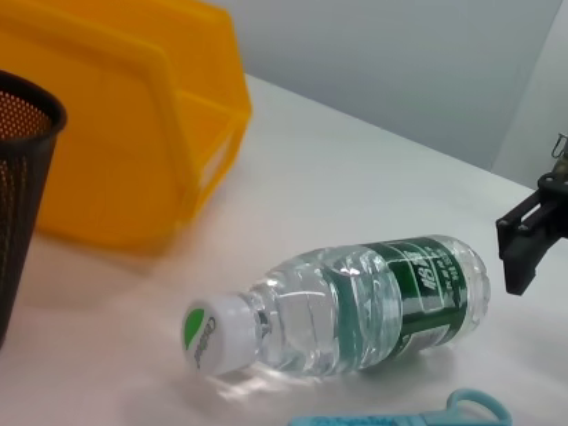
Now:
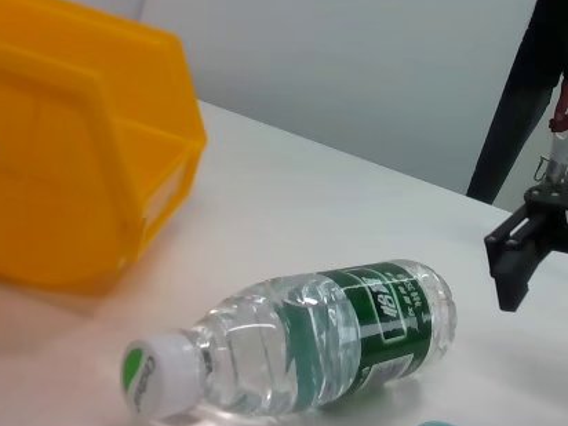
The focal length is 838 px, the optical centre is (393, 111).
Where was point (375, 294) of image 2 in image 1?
[416, 267]
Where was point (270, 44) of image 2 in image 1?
[306, 17]
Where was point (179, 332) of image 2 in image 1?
[237, 295]
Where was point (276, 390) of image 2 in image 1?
[320, 353]
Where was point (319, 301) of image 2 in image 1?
[361, 271]
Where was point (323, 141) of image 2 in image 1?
[353, 114]
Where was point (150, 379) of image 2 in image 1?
[211, 338]
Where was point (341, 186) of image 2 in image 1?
[373, 160]
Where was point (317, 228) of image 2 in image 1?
[352, 199]
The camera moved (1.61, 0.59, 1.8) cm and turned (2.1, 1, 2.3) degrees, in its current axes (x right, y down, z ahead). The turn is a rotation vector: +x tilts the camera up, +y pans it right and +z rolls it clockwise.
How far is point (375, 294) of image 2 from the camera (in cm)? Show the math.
Same point in image 1: (416, 267)
Lens distortion: small
Without the rotation = (416, 267) rotated by (-2.1, -1, -2.3) degrees = (408, 298)
Disparity in x = 408 − 375 = 33 px
Pixels from centre = 408 − 393 = 15 px
Depth = (focal length × move right − pixels from centre × move ahead) / disparity = (838 × 1.61 − 15 × 1.8) / 33 = (1349.18 − 27) / 33 = 1322.18 / 33 = 40.1 cm
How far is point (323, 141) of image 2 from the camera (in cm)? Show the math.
Same point in image 1: (353, 114)
Lens distortion: small
Without the rotation = (353, 114) rotated by (-2.1, -1, -2.3) degrees = (339, 147)
Disparity in x = 339 − 323 = 16 px
Pixels from centre = 339 − 393 = -54 px
Depth = (focal length × move right − pixels from centre × move ahead) / disparity = (838 × 1.61 − (-54) × 1.8) / 16 = (1349.18 − (-97.2)) / 16 = 1446.38 / 16 = 90.4 cm
